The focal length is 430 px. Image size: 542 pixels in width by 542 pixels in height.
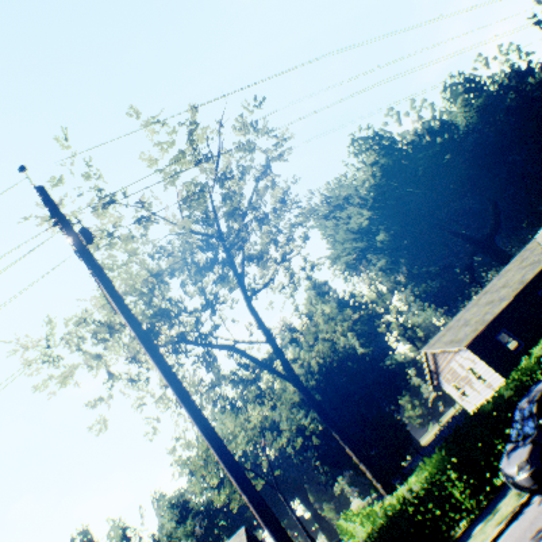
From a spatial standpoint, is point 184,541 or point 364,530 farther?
point 184,541

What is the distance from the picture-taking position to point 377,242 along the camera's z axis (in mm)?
59758

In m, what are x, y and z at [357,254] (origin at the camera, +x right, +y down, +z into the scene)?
(11.85, -2.69, 63.32)

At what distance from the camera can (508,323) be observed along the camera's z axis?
1369 inches

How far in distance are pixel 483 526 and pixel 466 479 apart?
8.53 ft

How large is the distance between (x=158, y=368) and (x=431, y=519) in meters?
15.1

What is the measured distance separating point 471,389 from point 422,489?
2245cm

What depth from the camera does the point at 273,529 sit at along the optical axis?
6.25 meters

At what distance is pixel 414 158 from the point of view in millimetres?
59501

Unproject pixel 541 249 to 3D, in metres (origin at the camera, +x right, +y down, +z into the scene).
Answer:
(21.91, -2.13, 38.72)

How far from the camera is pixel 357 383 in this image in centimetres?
6121

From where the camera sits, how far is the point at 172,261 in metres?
23.5

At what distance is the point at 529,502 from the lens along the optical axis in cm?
1486

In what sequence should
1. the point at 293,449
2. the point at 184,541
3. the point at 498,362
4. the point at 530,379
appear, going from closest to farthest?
1. the point at 530,379
2. the point at 498,362
3. the point at 293,449
4. the point at 184,541

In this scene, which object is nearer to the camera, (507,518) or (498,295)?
(507,518)

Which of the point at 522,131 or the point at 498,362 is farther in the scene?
the point at 522,131

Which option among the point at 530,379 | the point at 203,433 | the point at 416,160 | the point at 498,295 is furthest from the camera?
the point at 416,160

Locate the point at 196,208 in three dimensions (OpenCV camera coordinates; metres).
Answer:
(-3.86, -3.24, 21.62)

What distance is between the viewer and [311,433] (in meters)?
61.5

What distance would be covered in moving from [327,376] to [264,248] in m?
33.1

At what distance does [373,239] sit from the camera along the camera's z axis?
213 ft

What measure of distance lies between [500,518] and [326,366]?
4246 cm

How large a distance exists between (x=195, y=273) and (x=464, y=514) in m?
15.2
